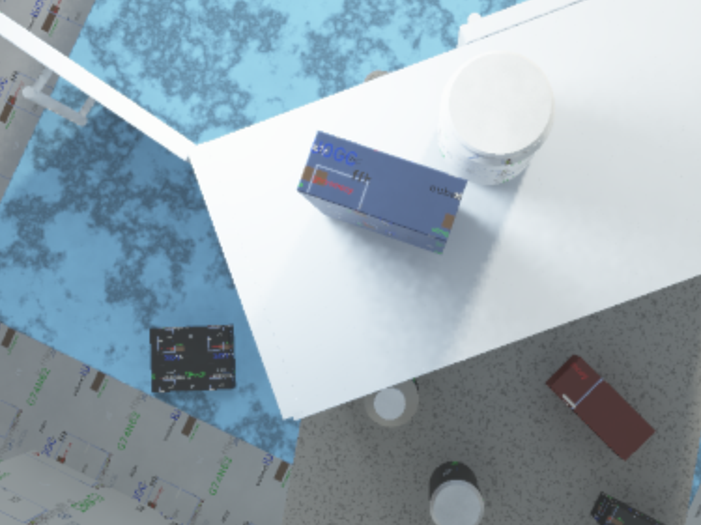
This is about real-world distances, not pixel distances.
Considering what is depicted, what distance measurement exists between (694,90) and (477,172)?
0.614ft

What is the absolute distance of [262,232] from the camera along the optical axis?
80.3 cm

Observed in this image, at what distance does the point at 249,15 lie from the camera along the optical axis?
1.218m

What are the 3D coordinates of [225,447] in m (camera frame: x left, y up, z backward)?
(0.213, -0.314, -1.822)

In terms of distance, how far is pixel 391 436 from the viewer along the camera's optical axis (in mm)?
1189

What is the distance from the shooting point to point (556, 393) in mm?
1144

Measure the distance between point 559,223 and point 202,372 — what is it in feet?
1.714

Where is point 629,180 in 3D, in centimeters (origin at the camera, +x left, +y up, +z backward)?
(-20.4, 6.0, -78.6)

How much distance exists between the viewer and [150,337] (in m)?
1.182

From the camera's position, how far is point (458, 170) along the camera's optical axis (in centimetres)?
76.3

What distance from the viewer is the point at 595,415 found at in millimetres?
1122

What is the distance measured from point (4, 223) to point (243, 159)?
1.737ft

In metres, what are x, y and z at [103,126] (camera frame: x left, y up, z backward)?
(0.282, 0.156, -1.225)

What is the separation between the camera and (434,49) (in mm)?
1202

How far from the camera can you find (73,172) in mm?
1225
